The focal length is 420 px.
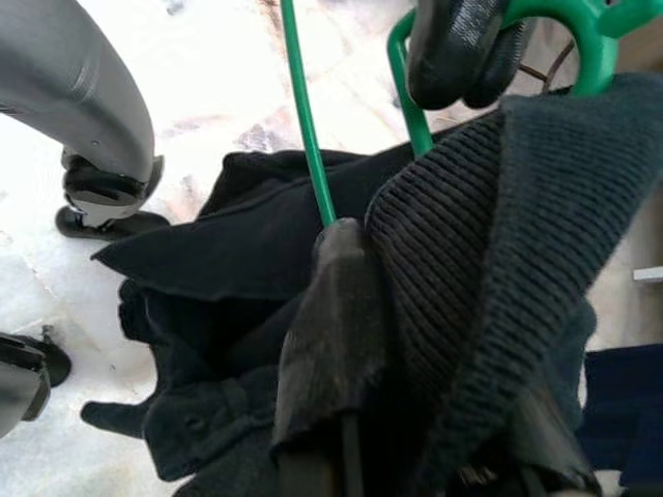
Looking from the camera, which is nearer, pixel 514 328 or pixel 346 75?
pixel 514 328

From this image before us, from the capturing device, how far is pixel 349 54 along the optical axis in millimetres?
1026

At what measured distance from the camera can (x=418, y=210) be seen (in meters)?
0.07

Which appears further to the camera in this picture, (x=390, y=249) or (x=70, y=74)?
(x=70, y=74)

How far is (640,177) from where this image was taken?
0.06 meters

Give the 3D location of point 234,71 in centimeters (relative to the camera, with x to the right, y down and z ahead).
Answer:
(-21.4, -37.2, 90.6)

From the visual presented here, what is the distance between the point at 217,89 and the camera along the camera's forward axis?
2.889 ft

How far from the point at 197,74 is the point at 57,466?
0.75m

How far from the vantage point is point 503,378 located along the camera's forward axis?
66 millimetres

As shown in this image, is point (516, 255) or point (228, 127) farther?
point (228, 127)

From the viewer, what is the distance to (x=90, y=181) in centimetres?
38.7

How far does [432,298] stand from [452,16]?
66 millimetres

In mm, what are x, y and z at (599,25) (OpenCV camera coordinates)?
(53, -43, 83)

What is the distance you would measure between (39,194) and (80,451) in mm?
432

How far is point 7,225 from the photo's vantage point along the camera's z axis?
68.8 centimetres

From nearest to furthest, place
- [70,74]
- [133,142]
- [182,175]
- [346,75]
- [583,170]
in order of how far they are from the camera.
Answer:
1. [583,170]
2. [70,74]
3. [133,142]
4. [182,175]
5. [346,75]

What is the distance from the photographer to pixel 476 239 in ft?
0.23

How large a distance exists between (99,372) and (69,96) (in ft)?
1.88

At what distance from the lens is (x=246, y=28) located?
0.94 meters

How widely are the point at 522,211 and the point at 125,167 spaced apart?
1.276 feet

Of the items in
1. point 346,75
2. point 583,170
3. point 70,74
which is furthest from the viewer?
point 346,75

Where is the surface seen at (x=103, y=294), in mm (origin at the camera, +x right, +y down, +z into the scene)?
(-398, 88, 721)

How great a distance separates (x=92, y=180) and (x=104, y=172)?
0.01 metres
